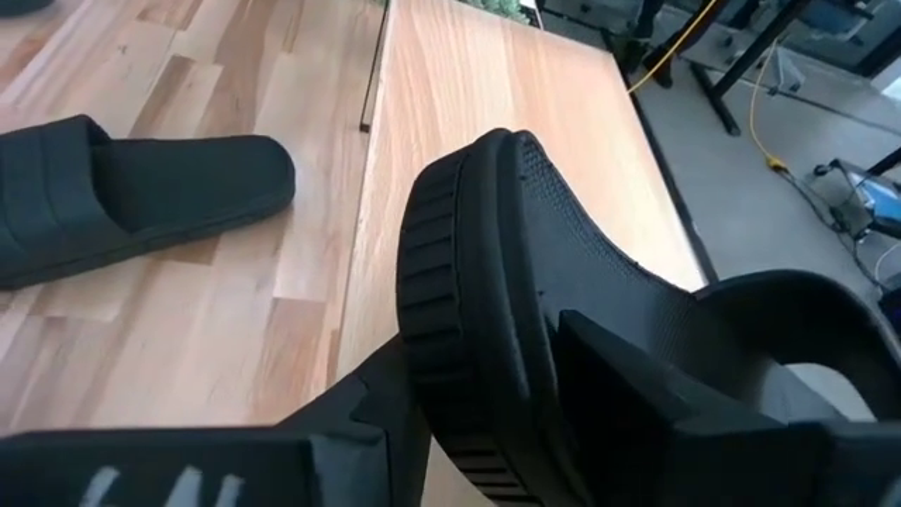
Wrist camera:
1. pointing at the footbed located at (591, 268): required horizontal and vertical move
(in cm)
2.8 right, 0.4 up
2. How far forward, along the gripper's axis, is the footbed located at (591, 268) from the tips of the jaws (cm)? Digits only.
2.9
